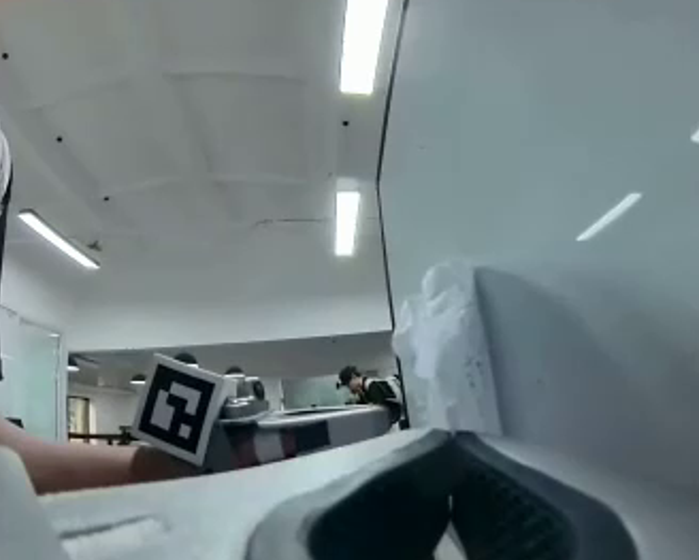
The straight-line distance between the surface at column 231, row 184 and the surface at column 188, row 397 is 163 inches.
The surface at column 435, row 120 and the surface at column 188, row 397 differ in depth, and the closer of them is the surface at column 188, row 397.
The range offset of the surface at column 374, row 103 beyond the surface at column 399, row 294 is 91 inches.
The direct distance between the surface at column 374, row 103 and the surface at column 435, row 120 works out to 120 inches.
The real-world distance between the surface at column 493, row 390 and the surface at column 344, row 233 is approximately 130 inches.
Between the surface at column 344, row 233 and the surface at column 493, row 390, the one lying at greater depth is the surface at column 344, row 233.
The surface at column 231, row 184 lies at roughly 156 inches from the camera.
